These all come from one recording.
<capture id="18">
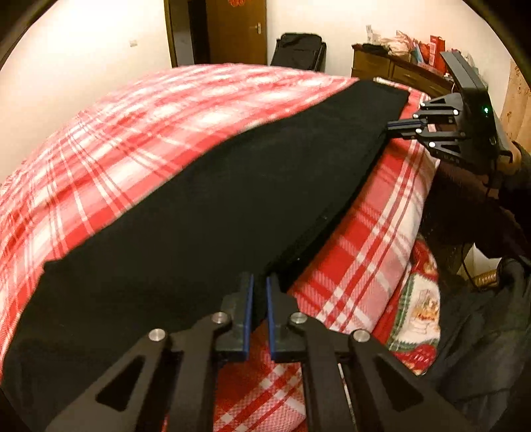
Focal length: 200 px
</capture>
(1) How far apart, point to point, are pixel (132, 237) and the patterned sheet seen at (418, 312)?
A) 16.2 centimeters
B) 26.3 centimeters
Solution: B
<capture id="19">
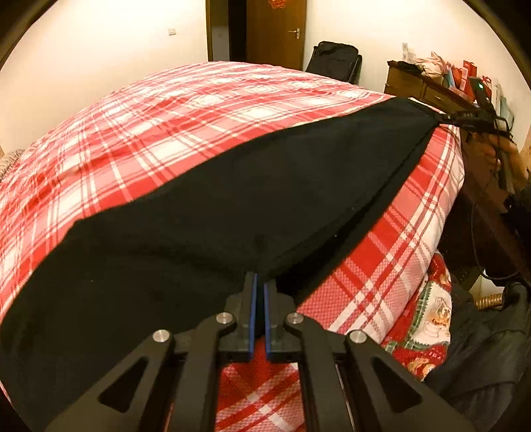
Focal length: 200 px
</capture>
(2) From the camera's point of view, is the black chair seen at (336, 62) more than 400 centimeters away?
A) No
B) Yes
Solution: A
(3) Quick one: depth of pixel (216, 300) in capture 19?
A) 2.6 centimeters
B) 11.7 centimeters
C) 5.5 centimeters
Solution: B
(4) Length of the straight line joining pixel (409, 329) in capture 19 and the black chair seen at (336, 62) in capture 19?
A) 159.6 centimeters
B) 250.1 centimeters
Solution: B
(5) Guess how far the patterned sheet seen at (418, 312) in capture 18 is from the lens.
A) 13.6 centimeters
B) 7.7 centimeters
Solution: A
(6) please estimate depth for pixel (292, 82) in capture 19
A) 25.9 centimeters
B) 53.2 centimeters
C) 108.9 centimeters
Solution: B
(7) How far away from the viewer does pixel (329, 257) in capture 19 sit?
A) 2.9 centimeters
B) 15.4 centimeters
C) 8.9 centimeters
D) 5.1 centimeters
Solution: B
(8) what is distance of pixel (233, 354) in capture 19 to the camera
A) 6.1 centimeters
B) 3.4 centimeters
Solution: A
